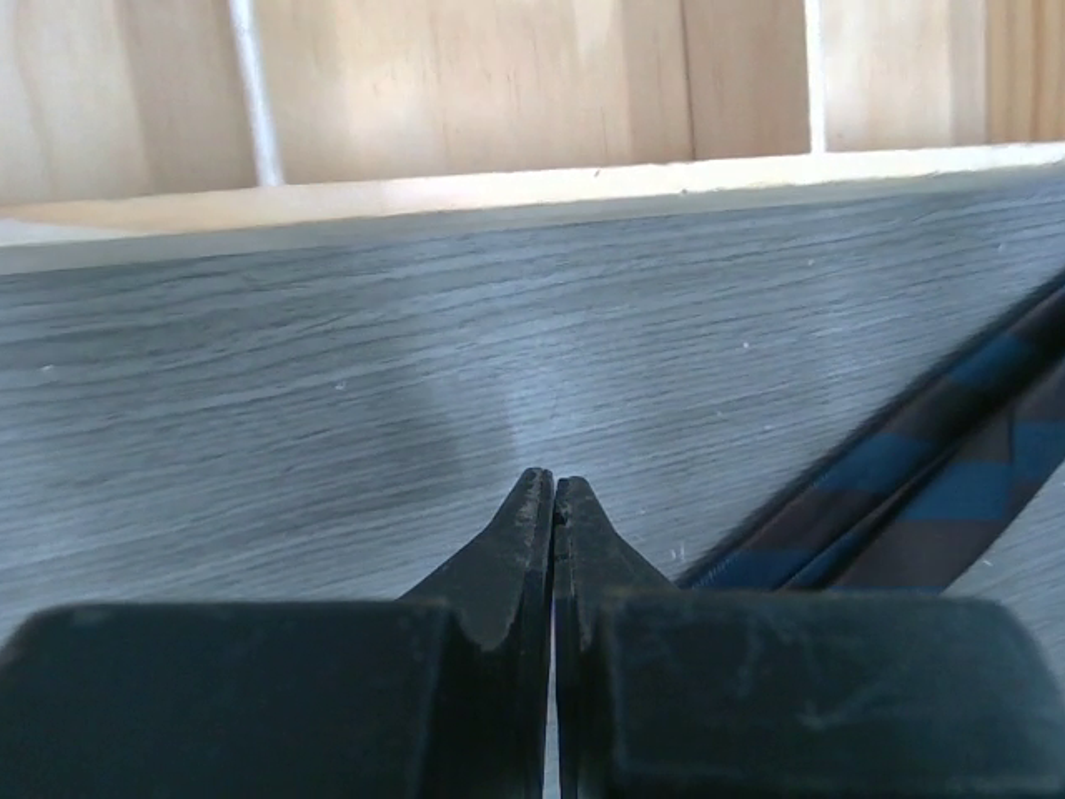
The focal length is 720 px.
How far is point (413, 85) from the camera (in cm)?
16.3
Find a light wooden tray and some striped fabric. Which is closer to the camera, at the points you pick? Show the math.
Light wooden tray: at (89, 132), depth ≈ 14.1 cm
Striped fabric: at (892, 516), depth ≈ 22.5 cm
Compare the depths: 14.1 < 22.5
Closer: light wooden tray
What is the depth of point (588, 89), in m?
0.177
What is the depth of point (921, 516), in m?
0.225
